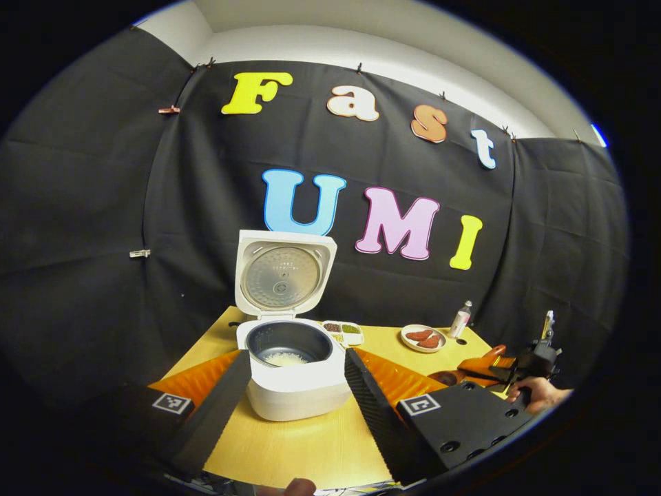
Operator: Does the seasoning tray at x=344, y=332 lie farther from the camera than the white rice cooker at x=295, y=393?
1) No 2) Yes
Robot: 2
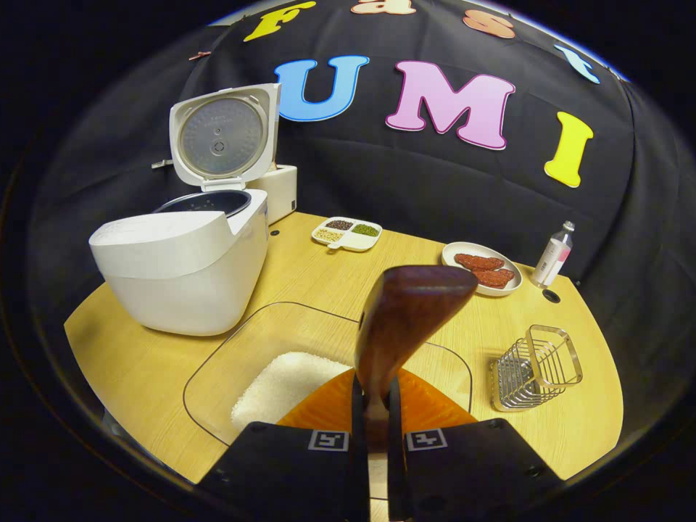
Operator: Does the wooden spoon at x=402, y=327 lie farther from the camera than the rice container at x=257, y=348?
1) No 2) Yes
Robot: 1
